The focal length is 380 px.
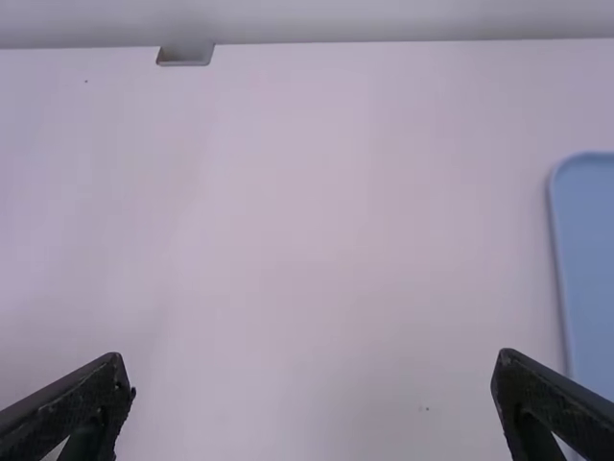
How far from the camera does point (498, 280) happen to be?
0.285 meters

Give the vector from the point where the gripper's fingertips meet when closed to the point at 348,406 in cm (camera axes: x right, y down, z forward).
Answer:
(2.8, 8.6, 17.0)

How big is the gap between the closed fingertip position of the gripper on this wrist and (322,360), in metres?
0.193

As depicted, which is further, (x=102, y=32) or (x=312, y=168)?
(x=102, y=32)

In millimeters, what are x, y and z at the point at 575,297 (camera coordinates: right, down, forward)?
(194, 45, 271)

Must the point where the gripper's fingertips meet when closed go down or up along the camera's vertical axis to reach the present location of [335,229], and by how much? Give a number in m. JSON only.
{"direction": "up", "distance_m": 0.040}

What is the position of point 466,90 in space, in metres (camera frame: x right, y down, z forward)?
(0.151, -0.137, 0.356)

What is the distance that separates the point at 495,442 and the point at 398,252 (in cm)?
14.5

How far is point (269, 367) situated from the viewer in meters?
0.281

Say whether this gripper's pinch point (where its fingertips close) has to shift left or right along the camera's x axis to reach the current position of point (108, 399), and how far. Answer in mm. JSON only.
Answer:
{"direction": "left", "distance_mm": 47}

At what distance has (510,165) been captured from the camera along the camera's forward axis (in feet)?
1.052

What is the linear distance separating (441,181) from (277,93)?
0.185m

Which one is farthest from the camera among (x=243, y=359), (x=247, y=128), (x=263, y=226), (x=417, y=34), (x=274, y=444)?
(x=417, y=34)

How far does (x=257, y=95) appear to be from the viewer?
1.260ft

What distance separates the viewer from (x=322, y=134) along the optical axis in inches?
13.99

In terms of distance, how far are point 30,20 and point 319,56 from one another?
356 mm

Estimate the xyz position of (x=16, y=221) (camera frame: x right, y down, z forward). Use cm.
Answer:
(-28.1, -1.3, 35.8)

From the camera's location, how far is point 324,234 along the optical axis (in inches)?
12.47

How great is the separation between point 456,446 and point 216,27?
463 millimetres

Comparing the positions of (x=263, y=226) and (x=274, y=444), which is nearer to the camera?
(x=274, y=444)

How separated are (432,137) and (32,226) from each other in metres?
0.384

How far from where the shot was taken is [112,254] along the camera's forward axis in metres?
0.332

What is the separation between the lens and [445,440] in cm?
25.0

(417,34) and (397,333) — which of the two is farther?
(417,34)

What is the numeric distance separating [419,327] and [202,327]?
6.60 inches

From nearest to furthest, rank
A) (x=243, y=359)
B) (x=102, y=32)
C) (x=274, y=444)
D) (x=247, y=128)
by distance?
(x=274, y=444) → (x=243, y=359) → (x=247, y=128) → (x=102, y=32)

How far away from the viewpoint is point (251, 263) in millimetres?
314
